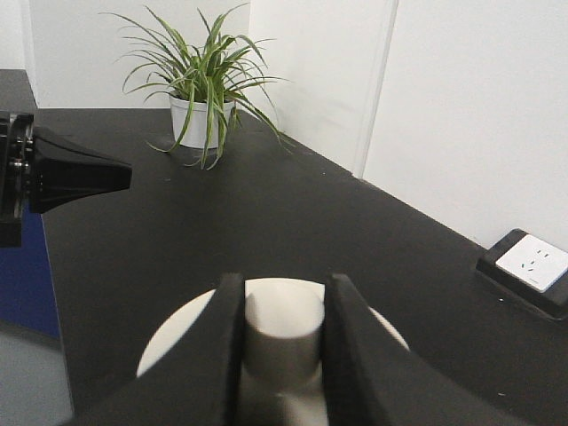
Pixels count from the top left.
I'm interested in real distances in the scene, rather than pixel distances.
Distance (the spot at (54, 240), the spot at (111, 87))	0.88 m
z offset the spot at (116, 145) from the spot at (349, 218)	0.24 m
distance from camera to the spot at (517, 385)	0.53 m
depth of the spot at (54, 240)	0.70 m
